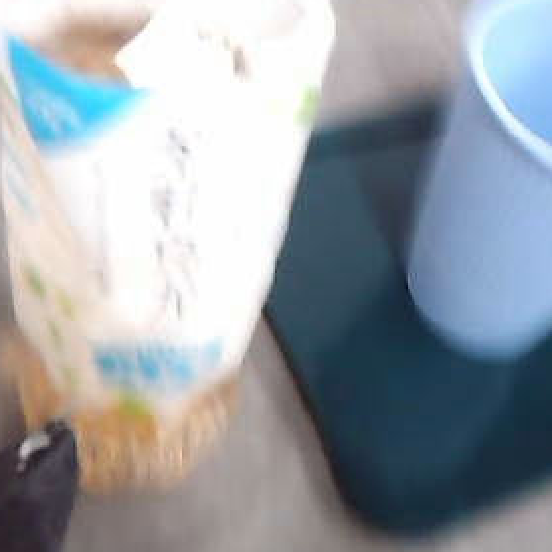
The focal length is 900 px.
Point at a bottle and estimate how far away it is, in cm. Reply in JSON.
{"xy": [121, 135], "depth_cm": 15.0}
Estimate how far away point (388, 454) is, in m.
0.30
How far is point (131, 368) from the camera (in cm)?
21.5
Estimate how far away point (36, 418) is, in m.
0.27
